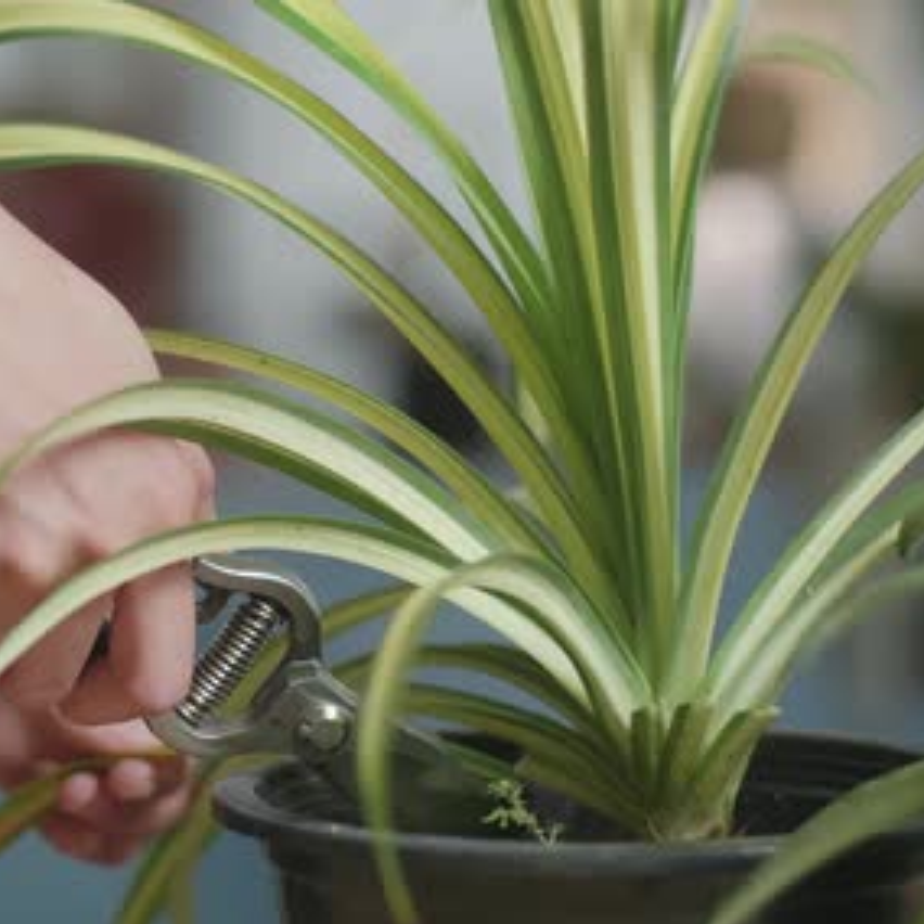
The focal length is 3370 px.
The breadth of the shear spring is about 1.1 cm.
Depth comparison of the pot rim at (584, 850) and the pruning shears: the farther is the pruning shears.
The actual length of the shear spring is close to 3.5 cm.
